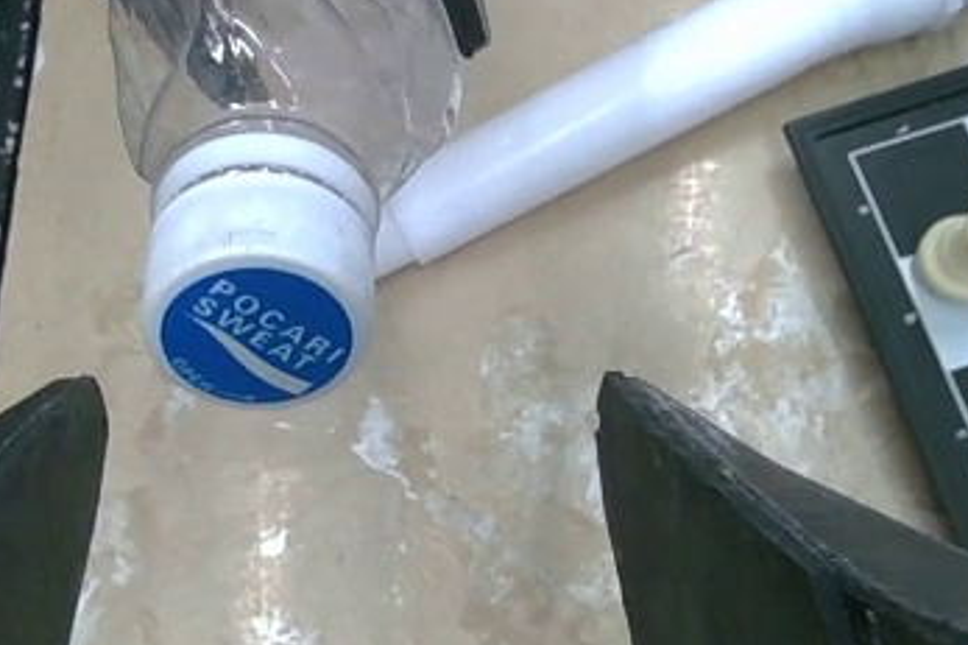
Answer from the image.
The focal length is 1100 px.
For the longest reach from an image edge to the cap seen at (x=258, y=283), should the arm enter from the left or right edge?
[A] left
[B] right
[B] right
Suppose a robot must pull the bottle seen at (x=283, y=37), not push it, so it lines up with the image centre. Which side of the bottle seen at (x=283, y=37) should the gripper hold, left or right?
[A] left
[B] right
[B] right
